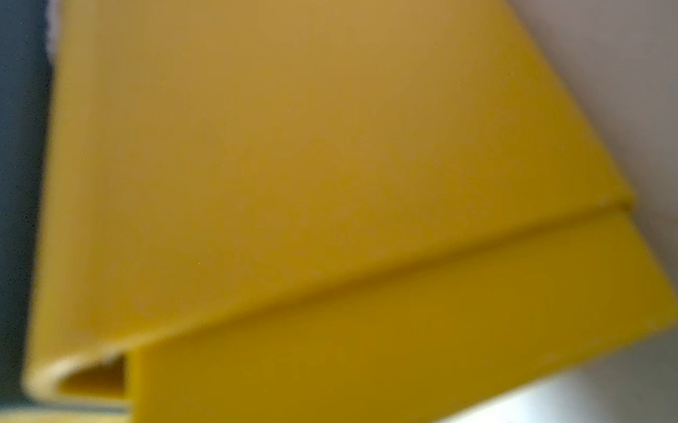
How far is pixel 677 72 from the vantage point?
4.0 centimetres

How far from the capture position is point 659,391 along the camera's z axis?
0.05 metres

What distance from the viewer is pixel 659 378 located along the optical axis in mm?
49

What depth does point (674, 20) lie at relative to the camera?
0.04 metres

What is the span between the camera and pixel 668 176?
0.04 metres
